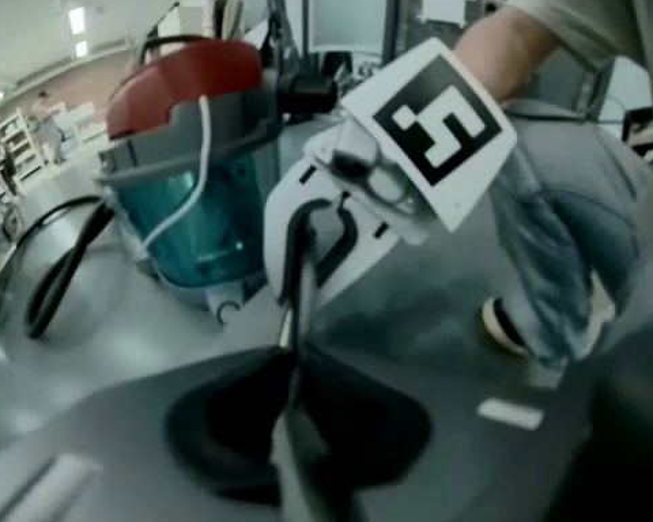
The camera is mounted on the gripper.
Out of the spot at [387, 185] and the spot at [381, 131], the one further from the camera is the spot at [387, 185].
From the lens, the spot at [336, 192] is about 0.13 metres away.
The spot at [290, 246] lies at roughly 0.15 metres from the camera.
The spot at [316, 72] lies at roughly 1.79 metres from the camera.
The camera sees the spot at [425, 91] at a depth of 0.08 metres.
